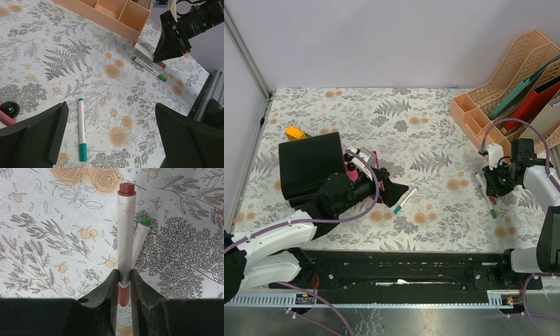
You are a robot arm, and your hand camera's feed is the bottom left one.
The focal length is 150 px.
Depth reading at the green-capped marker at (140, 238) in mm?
172 mm

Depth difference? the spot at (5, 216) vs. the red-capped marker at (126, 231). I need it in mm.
89 mm

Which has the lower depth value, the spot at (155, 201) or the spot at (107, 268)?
the spot at (155, 201)

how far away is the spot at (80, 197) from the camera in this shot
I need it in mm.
173 mm

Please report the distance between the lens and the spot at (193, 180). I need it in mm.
144 mm

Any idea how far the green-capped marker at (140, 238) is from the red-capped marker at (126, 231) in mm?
63 mm

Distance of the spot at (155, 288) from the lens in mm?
197 mm

